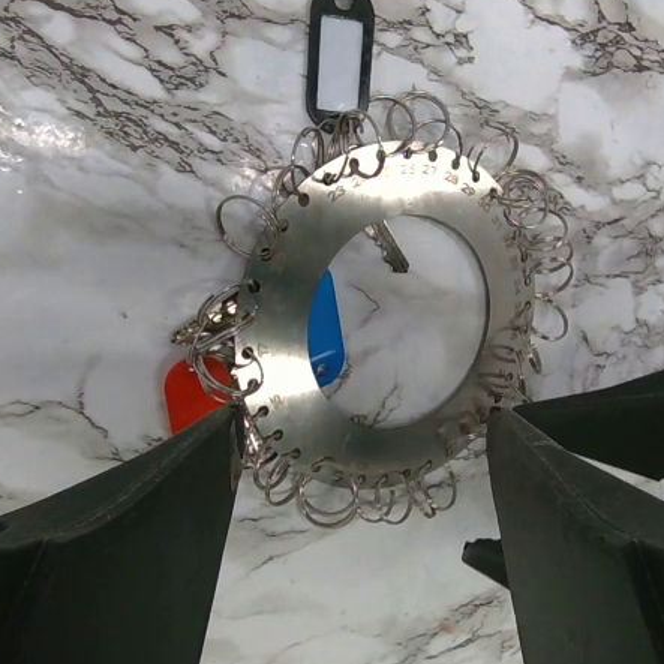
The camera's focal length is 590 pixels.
(1) Imagine a barrier running down the left edge of the frame. Which would be nearer to it sideways, the blue key @ (327, 332) or the red key @ (191, 397)?
Solution: the red key
(2) Suppose a toy car drives from the red key @ (191, 397) straight to the photo's left side. Does it have to cross the middle of the photo?
Solution: no
